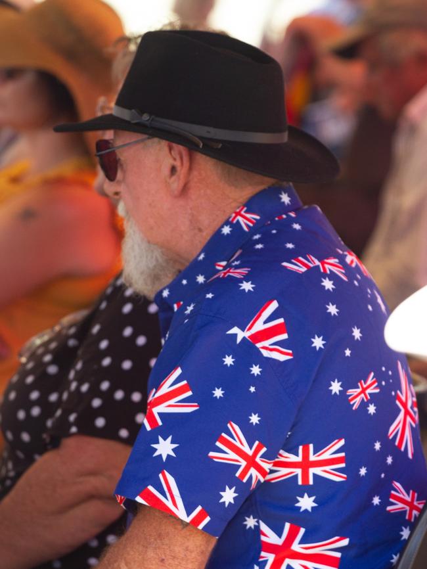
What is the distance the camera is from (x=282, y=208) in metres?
2.43

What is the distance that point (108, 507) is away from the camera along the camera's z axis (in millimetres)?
2924

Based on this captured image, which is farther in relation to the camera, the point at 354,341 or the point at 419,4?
the point at 419,4

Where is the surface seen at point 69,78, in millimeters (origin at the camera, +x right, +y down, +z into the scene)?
(-420, -599, 4406)

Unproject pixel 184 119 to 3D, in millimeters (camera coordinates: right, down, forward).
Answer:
(-44, -257, 2357)

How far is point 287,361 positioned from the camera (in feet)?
6.57

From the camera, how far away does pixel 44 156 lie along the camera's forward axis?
4.72m

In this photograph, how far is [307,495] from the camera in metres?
2.12

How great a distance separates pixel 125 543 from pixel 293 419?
11.0 inches

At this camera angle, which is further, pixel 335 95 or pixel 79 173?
pixel 335 95

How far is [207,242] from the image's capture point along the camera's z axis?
2412 millimetres

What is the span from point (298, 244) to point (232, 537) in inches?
18.0

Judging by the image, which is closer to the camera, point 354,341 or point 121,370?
point 354,341

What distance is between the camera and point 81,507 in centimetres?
294

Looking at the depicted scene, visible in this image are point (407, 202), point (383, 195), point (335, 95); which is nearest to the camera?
point (407, 202)

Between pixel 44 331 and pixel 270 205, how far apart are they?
1.71 meters

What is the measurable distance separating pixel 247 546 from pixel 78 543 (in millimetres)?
857

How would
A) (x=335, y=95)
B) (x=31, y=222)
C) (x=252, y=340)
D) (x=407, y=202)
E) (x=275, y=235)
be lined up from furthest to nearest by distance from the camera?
(x=335, y=95) → (x=407, y=202) → (x=31, y=222) → (x=275, y=235) → (x=252, y=340)

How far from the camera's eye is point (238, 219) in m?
2.37

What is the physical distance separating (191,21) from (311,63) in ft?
20.2

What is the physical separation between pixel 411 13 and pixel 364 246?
143 cm

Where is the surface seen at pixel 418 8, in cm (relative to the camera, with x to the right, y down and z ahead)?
(83, -112, 612)

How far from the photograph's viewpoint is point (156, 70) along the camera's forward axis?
2.45m
